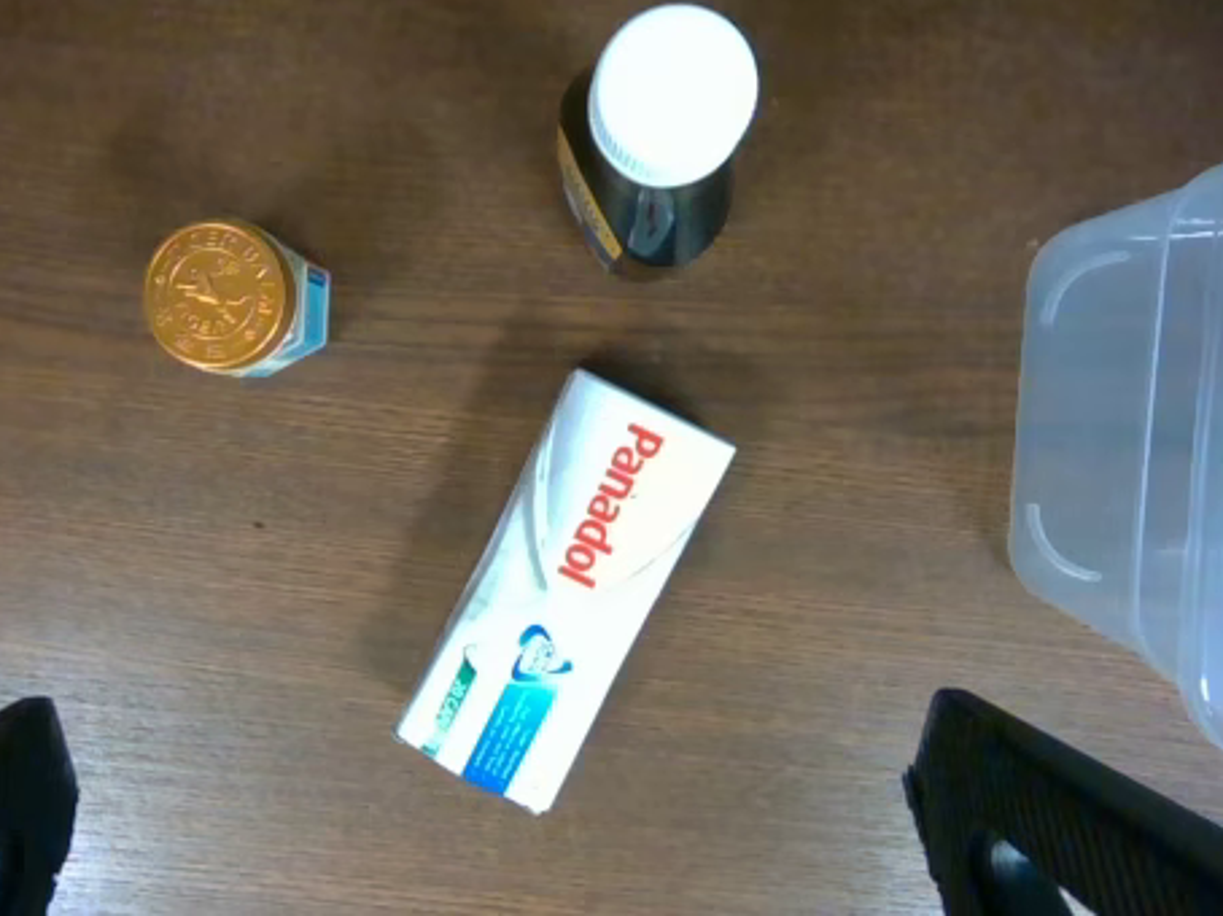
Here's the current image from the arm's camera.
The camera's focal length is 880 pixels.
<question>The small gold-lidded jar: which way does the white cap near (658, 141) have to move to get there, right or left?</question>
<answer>Left</answer>
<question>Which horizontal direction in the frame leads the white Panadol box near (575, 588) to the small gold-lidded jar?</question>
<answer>Left</answer>
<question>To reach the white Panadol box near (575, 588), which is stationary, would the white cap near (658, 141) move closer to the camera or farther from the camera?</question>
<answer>Farther</answer>
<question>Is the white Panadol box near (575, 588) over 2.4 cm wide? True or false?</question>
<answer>True</answer>
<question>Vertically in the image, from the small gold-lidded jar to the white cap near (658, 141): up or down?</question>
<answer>Up</answer>
